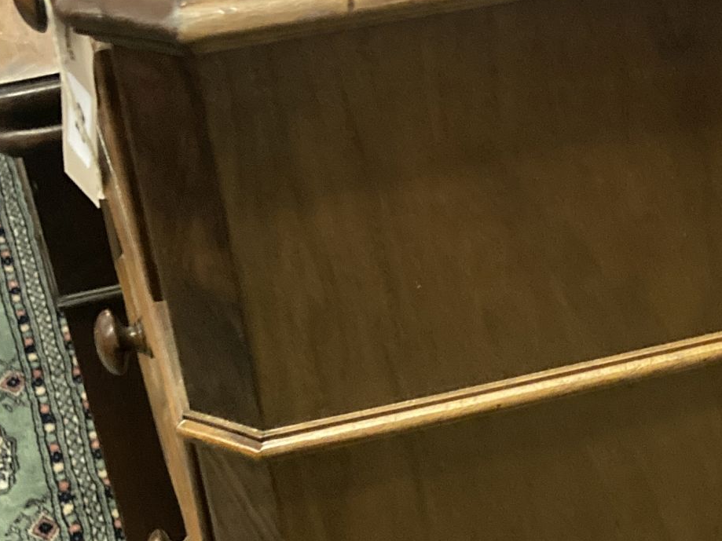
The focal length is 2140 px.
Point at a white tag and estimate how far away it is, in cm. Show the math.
Position in the image: (79, 109)
Endpoints: (56, 15), (92, 199)
Size in pixels = sqrt((92 - 56)^2 + (199 - 15)^2) = 187 px
Physical size ≈ 7.7 cm
Depth = focal length * physical size / size in pixels = 2140 * 7.7 / 187 = 88.1 cm
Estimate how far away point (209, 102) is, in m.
0.699
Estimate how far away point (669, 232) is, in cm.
78.8
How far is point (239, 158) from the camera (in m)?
0.714
